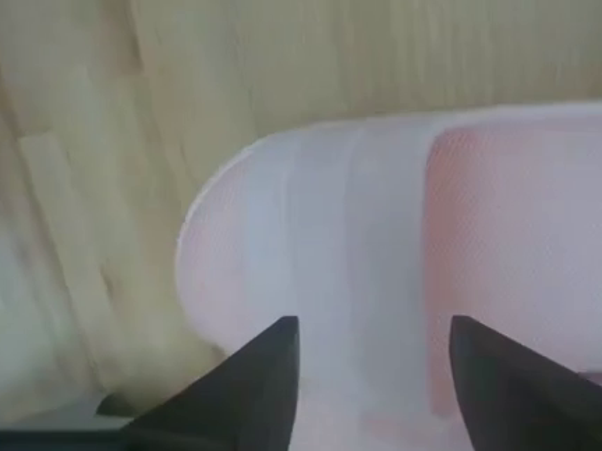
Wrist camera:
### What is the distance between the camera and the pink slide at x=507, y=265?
15.4 centimeters

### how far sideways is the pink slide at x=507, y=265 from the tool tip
4.8 centimeters right

